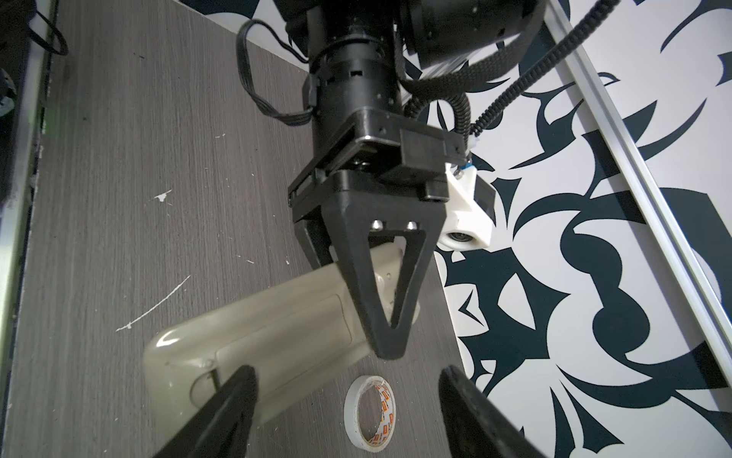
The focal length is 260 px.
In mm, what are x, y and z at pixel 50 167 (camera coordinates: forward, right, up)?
(259, -302, 62)

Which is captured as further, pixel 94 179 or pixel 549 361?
pixel 549 361

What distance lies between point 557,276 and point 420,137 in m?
0.608

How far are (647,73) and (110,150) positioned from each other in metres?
0.833

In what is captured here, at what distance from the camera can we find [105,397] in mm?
235

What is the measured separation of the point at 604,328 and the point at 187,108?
0.808 meters

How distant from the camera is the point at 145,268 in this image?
284 mm

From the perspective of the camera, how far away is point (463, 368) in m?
0.643

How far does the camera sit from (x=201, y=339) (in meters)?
0.097

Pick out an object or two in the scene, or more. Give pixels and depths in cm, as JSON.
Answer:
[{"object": "remote control", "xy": [254, 336], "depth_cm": 10.4}]

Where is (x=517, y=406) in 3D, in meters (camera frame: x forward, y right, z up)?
(0.582, 0.383, -0.371)

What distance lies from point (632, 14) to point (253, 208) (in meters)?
0.742

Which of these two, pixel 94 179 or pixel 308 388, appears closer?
pixel 308 388

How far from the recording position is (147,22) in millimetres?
373

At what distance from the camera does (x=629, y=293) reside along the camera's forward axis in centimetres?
46.7

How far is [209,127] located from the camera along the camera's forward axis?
0.384 metres

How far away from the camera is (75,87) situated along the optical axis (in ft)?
0.960

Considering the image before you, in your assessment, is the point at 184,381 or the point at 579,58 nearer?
the point at 184,381
